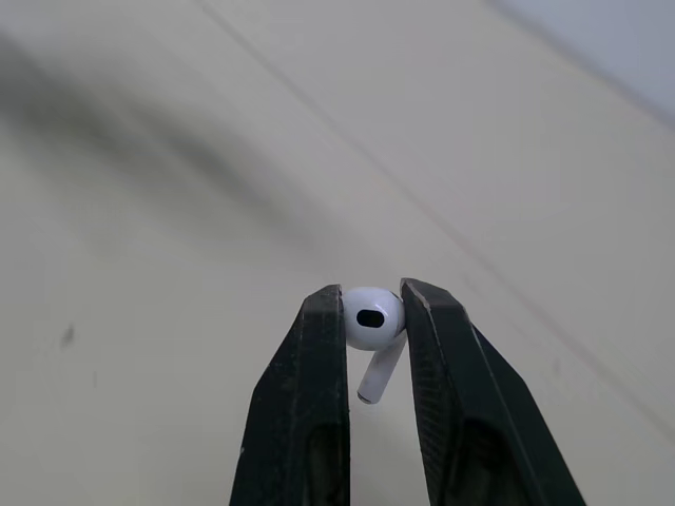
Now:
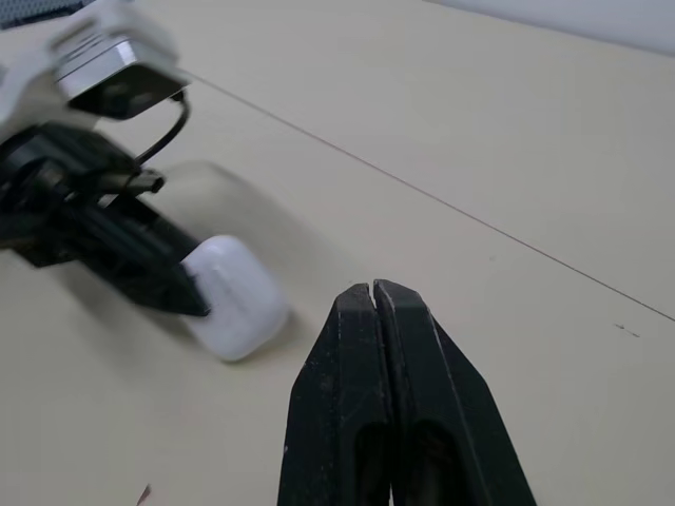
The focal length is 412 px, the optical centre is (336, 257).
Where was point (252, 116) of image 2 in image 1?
out of view
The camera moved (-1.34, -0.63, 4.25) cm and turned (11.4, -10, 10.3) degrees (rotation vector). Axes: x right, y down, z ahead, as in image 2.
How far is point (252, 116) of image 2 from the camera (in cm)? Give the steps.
Match in image 1: out of view, so can't triangulate
Depth by eye ≈ 37.5 cm
